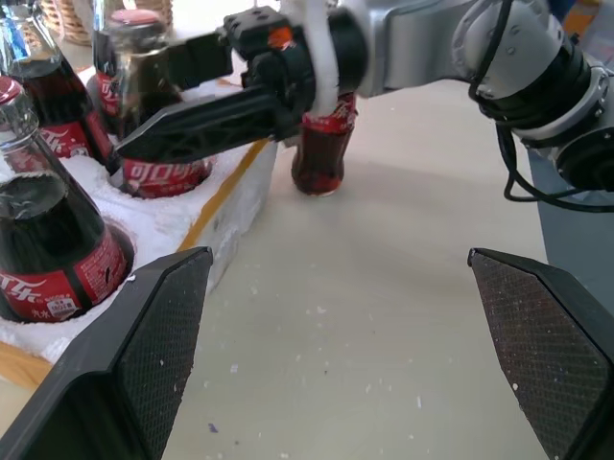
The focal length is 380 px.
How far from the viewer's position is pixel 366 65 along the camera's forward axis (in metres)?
0.21

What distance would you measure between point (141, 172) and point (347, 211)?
205 mm

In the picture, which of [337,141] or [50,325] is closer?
[50,325]

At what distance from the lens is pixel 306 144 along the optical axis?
0.35 m

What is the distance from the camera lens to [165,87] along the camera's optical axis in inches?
7.94

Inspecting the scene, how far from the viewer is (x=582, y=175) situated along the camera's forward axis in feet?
0.86

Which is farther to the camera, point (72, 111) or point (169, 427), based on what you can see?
point (72, 111)

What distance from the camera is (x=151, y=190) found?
227 millimetres

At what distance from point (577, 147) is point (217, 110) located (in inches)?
9.25

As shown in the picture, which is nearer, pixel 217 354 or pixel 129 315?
pixel 129 315

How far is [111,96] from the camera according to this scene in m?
0.29

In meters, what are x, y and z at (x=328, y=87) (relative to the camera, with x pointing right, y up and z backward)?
(0.011, 0.074, -0.195)

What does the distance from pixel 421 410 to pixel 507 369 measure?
0.19m

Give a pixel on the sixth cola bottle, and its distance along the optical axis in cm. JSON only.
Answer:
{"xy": [324, 152], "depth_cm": 34.8}

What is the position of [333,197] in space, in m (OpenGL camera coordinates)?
(0.027, 0.034, -0.384)

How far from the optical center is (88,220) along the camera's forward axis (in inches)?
6.73

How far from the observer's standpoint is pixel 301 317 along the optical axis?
0.28m

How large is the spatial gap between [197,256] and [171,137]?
0.10 m
